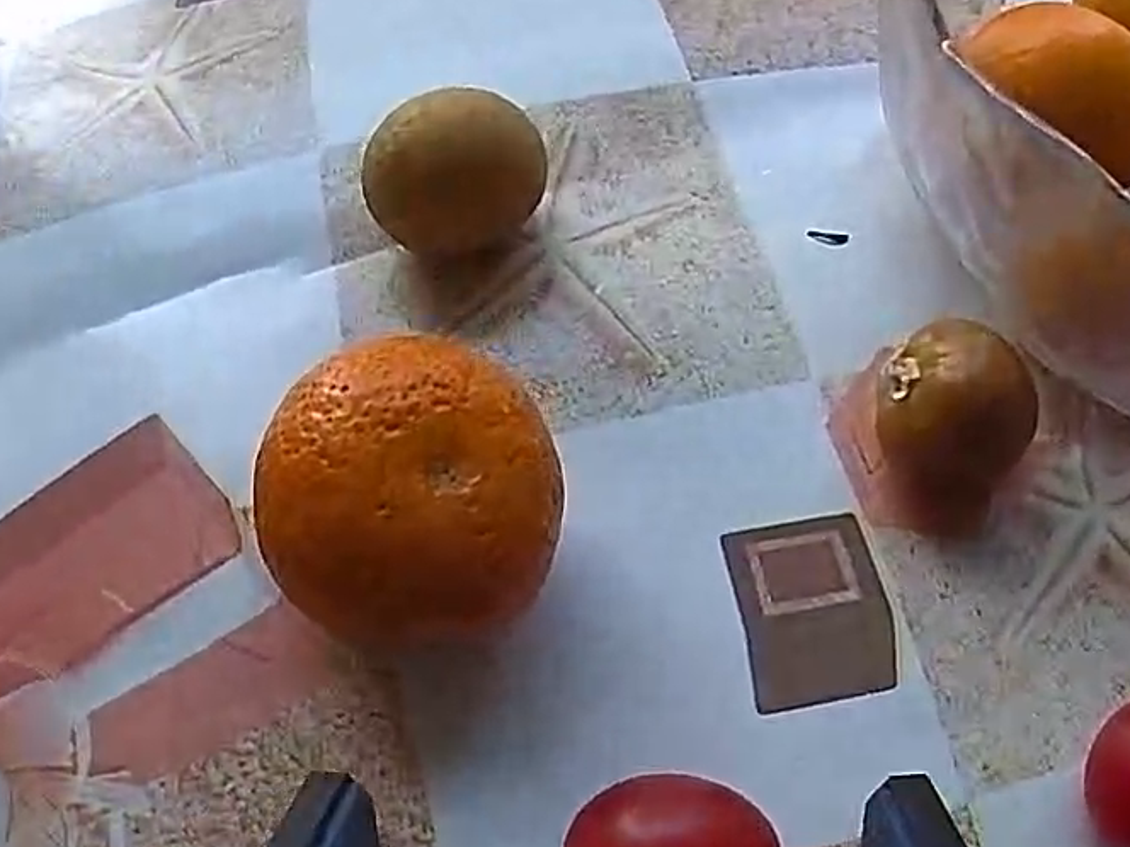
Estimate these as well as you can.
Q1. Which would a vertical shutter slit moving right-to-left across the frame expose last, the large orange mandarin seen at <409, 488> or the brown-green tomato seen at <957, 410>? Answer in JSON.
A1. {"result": "the large orange mandarin"}

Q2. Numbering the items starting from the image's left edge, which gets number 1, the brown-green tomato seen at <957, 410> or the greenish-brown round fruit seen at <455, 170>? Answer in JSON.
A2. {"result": "the greenish-brown round fruit"}

